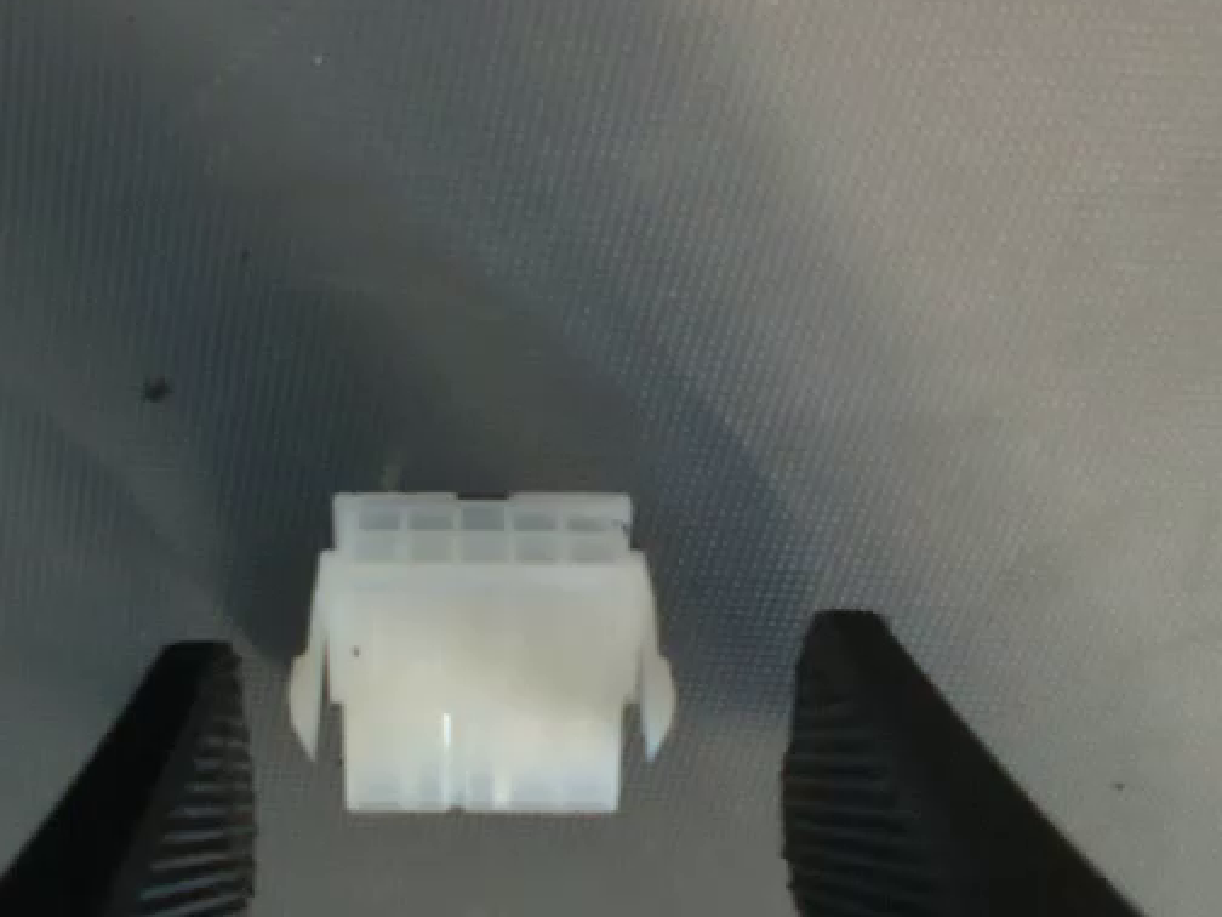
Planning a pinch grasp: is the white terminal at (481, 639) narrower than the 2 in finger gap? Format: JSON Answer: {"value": true}
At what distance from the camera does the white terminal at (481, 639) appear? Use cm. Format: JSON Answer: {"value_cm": 10.9}
